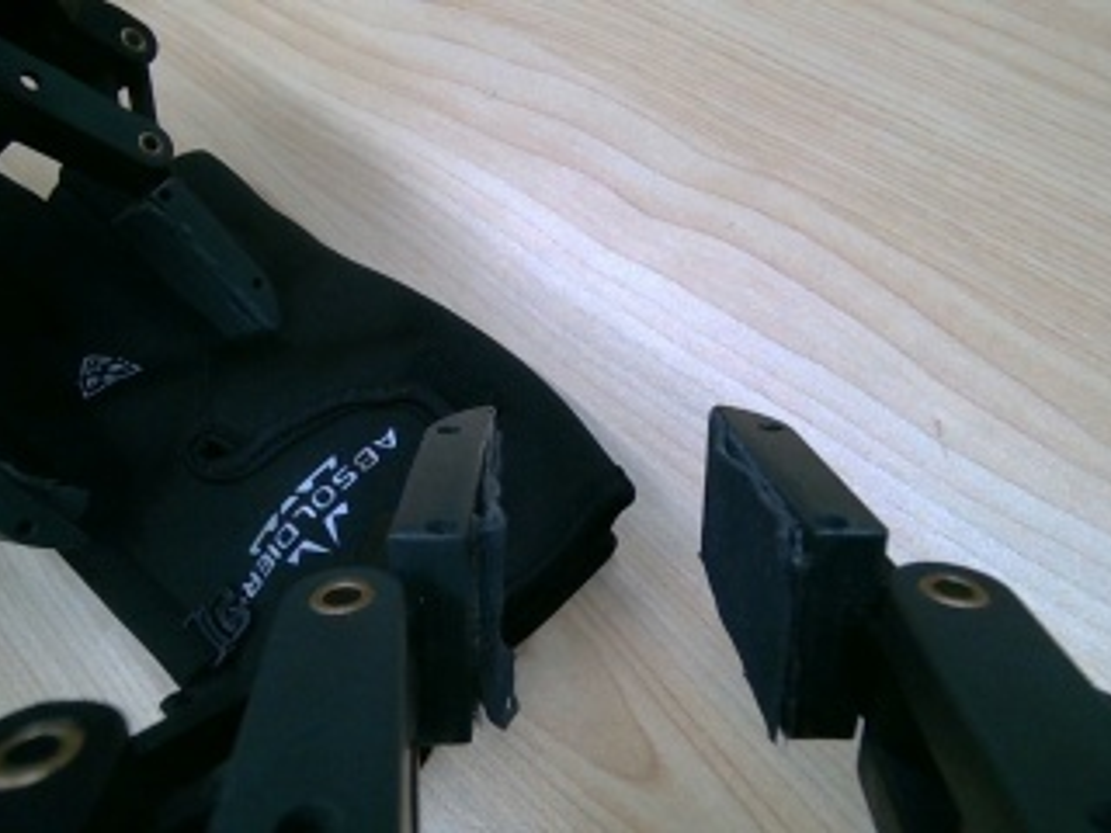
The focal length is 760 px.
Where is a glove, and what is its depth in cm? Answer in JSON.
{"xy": [230, 442], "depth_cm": 17.8}
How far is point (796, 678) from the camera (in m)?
0.074
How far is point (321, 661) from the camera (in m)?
0.061
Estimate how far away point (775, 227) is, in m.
0.208
